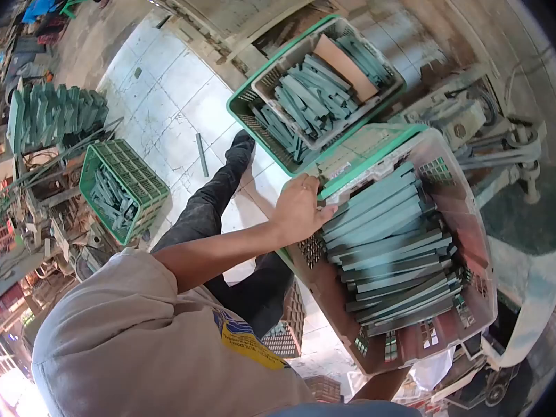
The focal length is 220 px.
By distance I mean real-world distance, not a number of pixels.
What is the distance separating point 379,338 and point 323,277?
11.64 inches

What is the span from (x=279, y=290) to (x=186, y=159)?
3.019 ft

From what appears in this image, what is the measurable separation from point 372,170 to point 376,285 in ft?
0.928

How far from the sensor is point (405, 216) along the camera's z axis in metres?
0.426

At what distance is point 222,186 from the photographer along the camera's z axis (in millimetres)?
860

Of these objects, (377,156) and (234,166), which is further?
(234,166)

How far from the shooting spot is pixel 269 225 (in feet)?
1.141

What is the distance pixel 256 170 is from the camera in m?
1.108

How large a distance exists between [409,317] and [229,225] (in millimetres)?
1049

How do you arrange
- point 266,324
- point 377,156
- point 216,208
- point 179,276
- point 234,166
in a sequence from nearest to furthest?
point 179,276 < point 377,156 < point 266,324 < point 216,208 < point 234,166

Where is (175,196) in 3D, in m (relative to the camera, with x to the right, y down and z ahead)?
(-0.643, -0.079, 1.246)

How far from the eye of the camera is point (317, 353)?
64.65 inches

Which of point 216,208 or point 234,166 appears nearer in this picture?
point 216,208

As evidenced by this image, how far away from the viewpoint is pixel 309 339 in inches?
63.24

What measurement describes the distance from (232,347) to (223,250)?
0.480ft

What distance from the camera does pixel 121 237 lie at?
1104mm

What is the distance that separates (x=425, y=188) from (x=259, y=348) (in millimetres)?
545

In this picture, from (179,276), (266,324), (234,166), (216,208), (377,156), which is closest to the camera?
(179,276)

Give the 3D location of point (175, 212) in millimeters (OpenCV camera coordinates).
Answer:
(-669, 25, 1287)

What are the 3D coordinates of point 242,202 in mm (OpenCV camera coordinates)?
(-200, -36, 1203)

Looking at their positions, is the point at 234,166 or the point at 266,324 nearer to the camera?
the point at 266,324

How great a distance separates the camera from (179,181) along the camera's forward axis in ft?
3.969

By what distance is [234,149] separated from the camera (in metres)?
1.022
